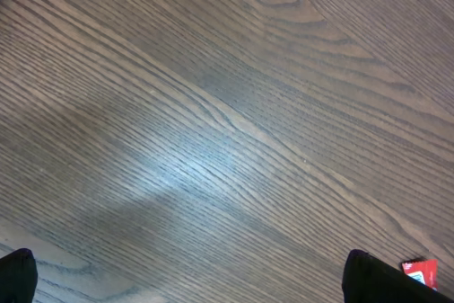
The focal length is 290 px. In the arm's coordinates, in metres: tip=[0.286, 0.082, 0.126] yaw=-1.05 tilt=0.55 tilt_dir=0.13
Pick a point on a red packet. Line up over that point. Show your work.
Red packet: at (421, 271)
Going straight down, the gripper lands at: (145, 214)
Error right in the picture ~ 0.269 m
Error up in the picture ~ -0.059 m
Picture right, in the arm's axes = (cos(yaw), sin(yaw)) = (cos(-1.05), sin(-1.05)) = (0.498, -0.867)
Picture up, in the arm's axes = (-sin(yaw), cos(yaw)) = (0.867, 0.498)
Move = error right * picture right + error up * picture up = 0.269 * (0.498, -0.867) + (-0.059) * (0.867, 0.498) = (0.083, -0.263) m
New position = tip + move = (0.286, 0.082) + (0.083, -0.263) = (0.369, -0.181) m
Length of the move = sqrt(0.083**2 + (-0.263)**2) = 0.276 m
Lined up to begin with (within 0.02 m)? 0.276 >= 0.02, so no
